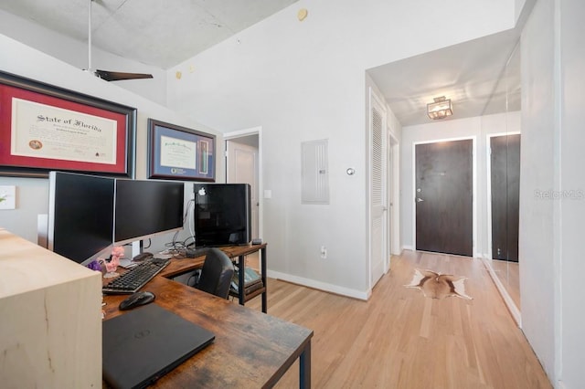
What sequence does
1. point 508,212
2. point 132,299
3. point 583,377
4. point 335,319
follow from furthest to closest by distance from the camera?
point 508,212
point 335,319
point 583,377
point 132,299

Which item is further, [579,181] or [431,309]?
[431,309]

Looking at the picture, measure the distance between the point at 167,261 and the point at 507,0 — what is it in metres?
3.15

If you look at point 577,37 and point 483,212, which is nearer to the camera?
point 577,37

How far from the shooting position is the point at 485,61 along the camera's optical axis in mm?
2297

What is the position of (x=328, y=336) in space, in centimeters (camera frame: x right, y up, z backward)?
(28, -111, -183)

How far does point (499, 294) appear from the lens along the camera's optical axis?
8.25 ft

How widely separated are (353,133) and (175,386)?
242cm

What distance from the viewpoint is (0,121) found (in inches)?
46.8

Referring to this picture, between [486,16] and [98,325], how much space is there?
9.66 feet

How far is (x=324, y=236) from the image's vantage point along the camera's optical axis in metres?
2.69

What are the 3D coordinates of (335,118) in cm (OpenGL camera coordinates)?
(47, 85, -260)

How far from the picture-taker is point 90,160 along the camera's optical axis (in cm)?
150

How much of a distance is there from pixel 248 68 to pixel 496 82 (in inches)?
121

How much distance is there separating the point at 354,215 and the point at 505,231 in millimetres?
1806

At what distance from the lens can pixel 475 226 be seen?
12.7ft

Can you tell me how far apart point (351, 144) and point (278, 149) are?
3.17ft

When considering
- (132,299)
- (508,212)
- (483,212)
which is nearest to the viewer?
(132,299)

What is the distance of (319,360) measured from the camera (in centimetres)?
157

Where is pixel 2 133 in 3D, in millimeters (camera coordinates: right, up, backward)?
(-1481, 310, -1194)

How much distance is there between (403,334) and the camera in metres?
1.84

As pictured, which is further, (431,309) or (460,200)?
(460,200)

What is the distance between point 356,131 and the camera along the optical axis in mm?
2465
